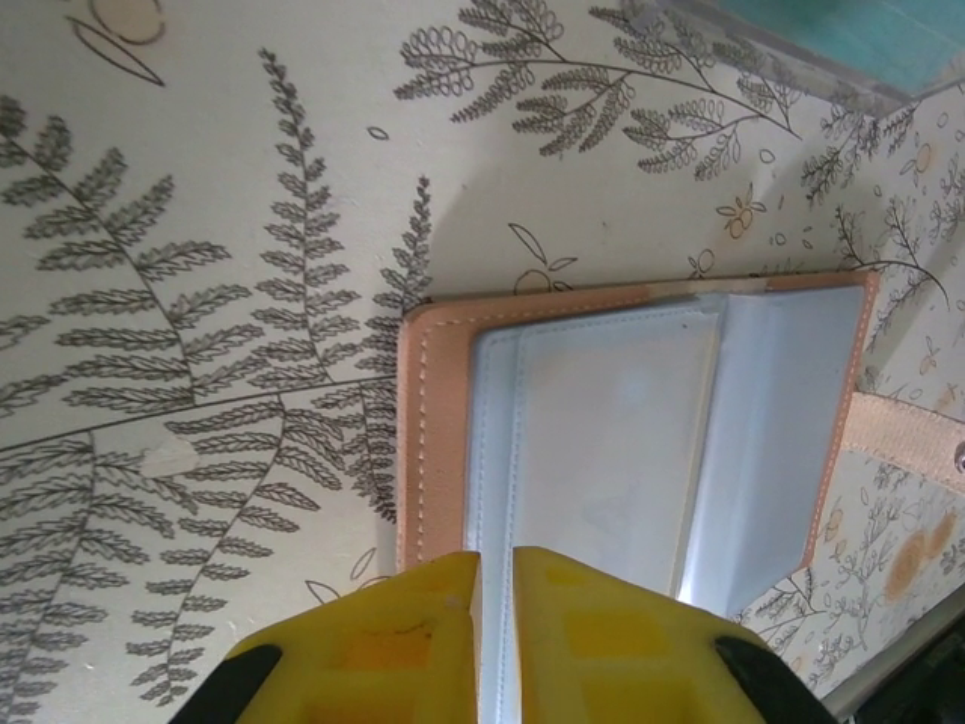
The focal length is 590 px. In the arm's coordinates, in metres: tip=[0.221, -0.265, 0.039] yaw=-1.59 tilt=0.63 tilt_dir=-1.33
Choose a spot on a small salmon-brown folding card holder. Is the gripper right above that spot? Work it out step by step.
Small salmon-brown folding card holder: at (644, 430)
Where the gripper would land: (442, 528)
Gap right in the picture ≈ 0.049 m
Gap up in the picture ≈ 0.008 m
Picture right, in the arm's axes = (cos(yaw), sin(yaw)) = (cos(-1.59), sin(-1.59)) = (-0.019, -1.000)
Picture up, in the arm's axes = (-sin(yaw), cos(yaw)) = (1.000, -0.019)
Move = gap right * picture right + gap up * picture up = 0.049 * (-0.019, -1.000) + 0.008 * (1.000, -0.019) = (0.007, -0.049) m
Target = tip + move = (0.221, -0.265) + (0.007, -0.049) = (0.228, -0.314) m
Distance to move = sqrt(0.007^2 + (-0.049)^2) = 0.049 m
Lined up (within 0.02 m)? 0.049 >= 0.02, so no
